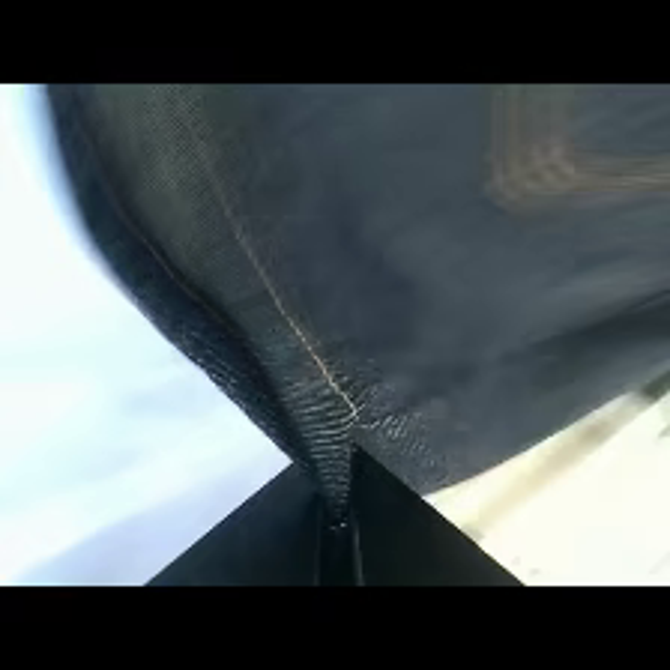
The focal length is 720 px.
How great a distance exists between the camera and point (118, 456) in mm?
195

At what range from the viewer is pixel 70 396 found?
181 mm

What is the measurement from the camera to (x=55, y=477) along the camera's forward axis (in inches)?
7.34

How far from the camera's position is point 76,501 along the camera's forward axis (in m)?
0.19
